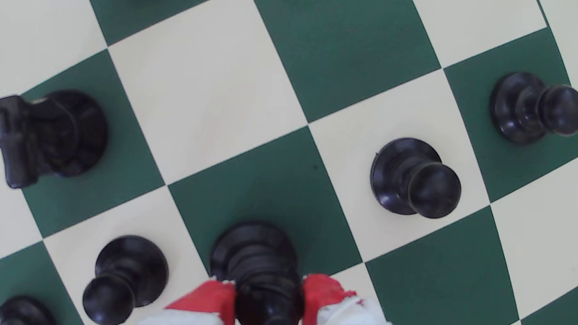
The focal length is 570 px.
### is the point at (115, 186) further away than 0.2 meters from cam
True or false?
false

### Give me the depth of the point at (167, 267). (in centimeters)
about 13.5 centimeters

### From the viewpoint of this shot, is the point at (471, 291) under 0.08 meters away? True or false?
false

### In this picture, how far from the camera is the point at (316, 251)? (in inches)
about 5.4 inches

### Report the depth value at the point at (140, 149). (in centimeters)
about 13.3 centimeters

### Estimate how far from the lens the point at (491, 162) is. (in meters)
about 0.138 meters

